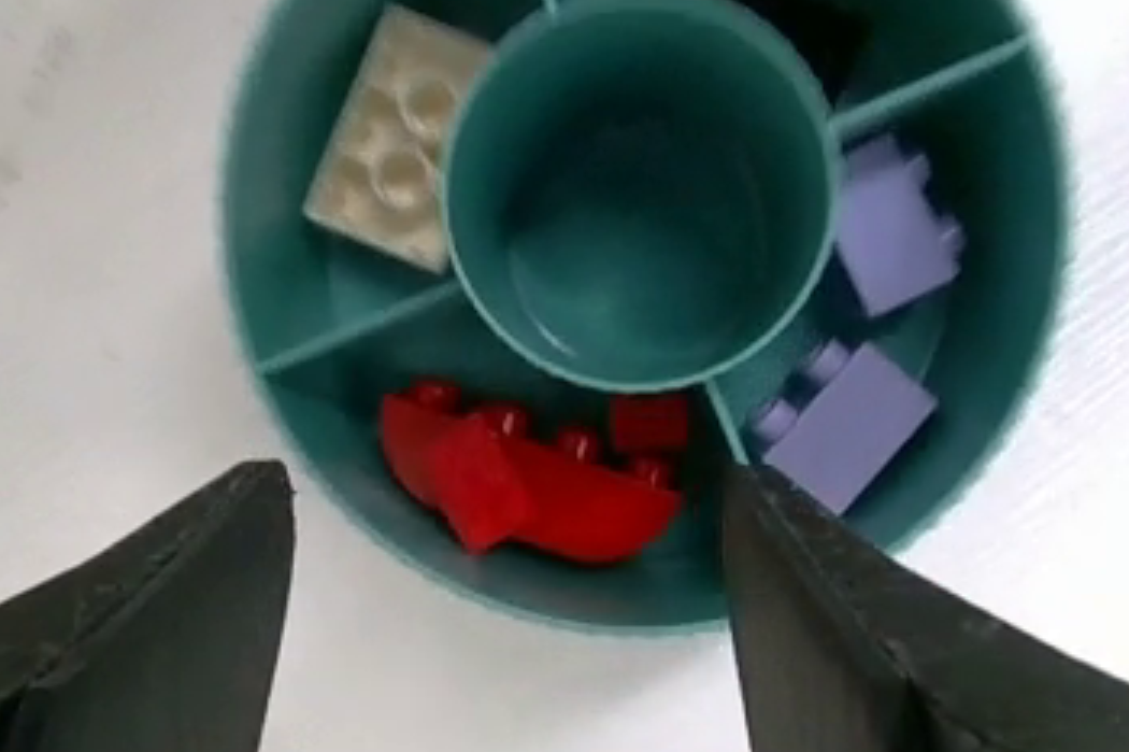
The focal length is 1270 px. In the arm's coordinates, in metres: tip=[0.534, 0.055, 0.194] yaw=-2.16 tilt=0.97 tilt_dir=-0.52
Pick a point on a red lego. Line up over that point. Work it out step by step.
Red lego: at (591, 514)
Going straight down, the gripper lands at: (569, 475)
Gap right in the image ≈ 0.005 m
Gap up in the image ≈ -0.007 m
Image right, in the arm's axes = (cos(yaw), sin(yaw)) = (cos(-2.16), sin(-2.16)) = (-0.556, -0.831)
Image up, in the arm's axes = (-sin(yaw), cos(yaw)) = (0.831, -0.556)
Move = gap right × image right + gap up × image up = 0.005 × (-0.556, -0.831) + (-0.007) × (0.831, -0.556) = (-0.009, 0.000) m
New position = tip + move = (0.534, 0.055) + (-0.009, 0.000) = (0.525, 0.055) m
Distance to move = √((-0.009)² + 0.000²) = 0.009 m
Lined up already (within 0.02 m)? 0.009 < 0.02, so yes
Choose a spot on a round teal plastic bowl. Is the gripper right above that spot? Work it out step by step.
Round teal plastic bowl: at (362, 334)
Going straight down, the gripper lands at: (569, 475)
Gap right in the image ≈ -0.034 m
Gap up in the image ≈ 0.025 m
Image right, in the arm's axes = (cos(yaw), sin(yaw)) = (cos(-2.16), sin(-2.16)) = (-0.556, -0.831)
Image up, in the arm's axes = (-sin(yaw), cos(yaw)) = (0.831, -0.556)
Move = gap right × image right + gap up × image up = -0.034 × (-0.556, -0.831) + 0.025 × (0.831, -0.556) = (0.040, 0.014) m
New position = tip + move = (0.534, 0.055) + (0.040, 0.014) = (0.574, 0.069) m
Distance to move = √(0.040² + 0.014²) = 0.042 m
Lined up (within 0.02 m)? 0.042 ≥ 0.02, so no
